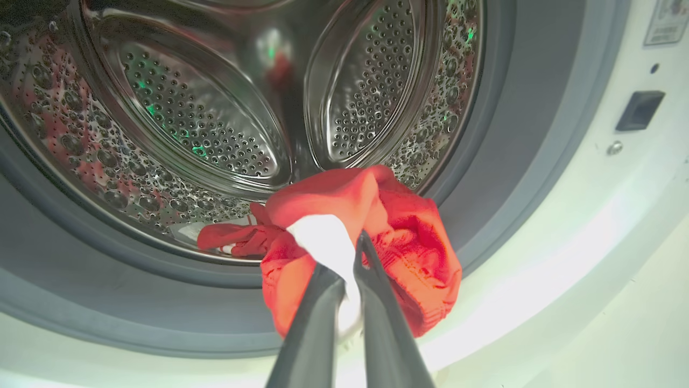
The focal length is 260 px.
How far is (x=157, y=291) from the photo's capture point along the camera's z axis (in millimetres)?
176

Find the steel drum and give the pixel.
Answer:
[216, 118]

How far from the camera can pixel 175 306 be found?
17.5 centimetres

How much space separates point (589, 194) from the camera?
0.494ft

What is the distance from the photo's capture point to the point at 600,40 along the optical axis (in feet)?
0.312

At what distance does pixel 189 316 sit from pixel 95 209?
0.105 m

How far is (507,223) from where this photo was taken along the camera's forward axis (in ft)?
0.517

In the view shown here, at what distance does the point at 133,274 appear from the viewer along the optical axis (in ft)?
0.578

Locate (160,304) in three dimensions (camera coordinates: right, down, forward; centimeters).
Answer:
(-12.1, 7.8, 17.0)

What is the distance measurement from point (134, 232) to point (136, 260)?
0.026 m

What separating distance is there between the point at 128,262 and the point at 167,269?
2.5cm

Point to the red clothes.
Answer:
(409, 243)

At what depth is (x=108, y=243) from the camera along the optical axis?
0.591 feet

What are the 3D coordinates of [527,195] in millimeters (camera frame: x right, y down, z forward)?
(101, 5, 144)

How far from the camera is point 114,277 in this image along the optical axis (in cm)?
16.6

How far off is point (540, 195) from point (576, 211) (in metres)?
0.035
